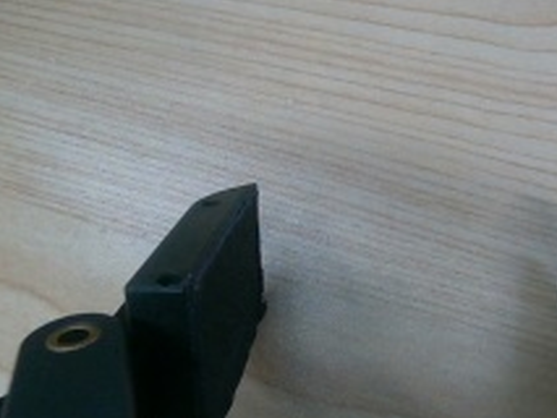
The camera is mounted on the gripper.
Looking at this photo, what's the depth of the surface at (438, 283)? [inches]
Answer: 4.2in.
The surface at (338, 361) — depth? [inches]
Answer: 4.0in.
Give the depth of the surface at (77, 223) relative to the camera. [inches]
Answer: 4.8in.
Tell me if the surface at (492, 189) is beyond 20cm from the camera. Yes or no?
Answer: No.
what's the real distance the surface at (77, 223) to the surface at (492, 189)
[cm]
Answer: 8.6cm.
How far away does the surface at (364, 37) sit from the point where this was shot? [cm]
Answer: 13.9cm.
